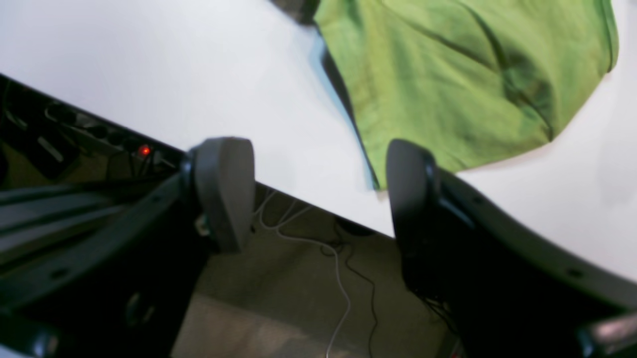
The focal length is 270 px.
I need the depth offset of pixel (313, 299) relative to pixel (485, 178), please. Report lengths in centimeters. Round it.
85

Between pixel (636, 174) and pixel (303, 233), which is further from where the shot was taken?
pixel (303, 233)

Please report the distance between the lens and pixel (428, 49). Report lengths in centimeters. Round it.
18

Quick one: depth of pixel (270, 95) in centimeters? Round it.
17

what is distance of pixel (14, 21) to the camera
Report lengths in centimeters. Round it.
15

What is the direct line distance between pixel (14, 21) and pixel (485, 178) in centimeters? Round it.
30

